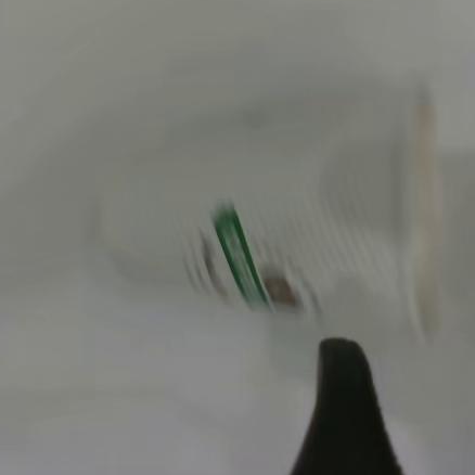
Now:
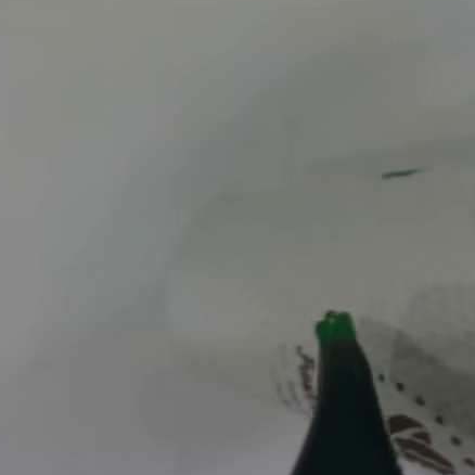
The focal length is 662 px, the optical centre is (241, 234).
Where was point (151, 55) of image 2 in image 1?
[48, 42]
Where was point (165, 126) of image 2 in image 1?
[64, 99]
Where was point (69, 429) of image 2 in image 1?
out of view
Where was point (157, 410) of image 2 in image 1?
[72, 326]
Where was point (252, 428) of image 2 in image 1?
[151, 328]
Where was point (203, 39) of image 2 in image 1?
[93, 30]
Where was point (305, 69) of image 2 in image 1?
[177, 55]
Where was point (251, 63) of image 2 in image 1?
[134, 50]
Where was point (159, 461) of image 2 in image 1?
[76, 366]
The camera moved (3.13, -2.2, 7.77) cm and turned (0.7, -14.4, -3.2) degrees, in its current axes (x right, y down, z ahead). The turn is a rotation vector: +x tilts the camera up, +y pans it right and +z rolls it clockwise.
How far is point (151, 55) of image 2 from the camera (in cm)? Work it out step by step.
In image 1: (48, 42)
Lens distortion: small
Without the rotation = (48, 42) rotated by (-0.7, 14.4, 3.2) degrees = (230, 52)
Disparity in x = 230 − 151 = 79 px
Pixels from centre = 230 − 241 = -11 px
Depth = (focal length × move right − pixels from centre × move ahead) ÷ disparity = (662 × 3.13 − (-11) × 7.77) ÷ 79 = (2072.06 − (-85.47)) ÷ 79 = 2157.53 ÷ 79 = 27.3 cm
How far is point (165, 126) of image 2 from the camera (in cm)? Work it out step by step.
In image 1: (64, 99)
Lens distortion: small
Without the rotation = (64, 99) rotated by (-0.7, 14.4, 3.2) degrees = (242, 107)
Disparity in x = 242 − 165 = 77 px
Pixels from centre = 242 − 241 = 1 px
Depth = (focal length × move right − pixels from centre × move ahead) ÷ disparity = (662 × 3.13 − 1 × 7.77) ÷ 77 = (2072.06 − 7.77) ÷ 77 = 2064.29 ÷ 77 = 26.8 cm
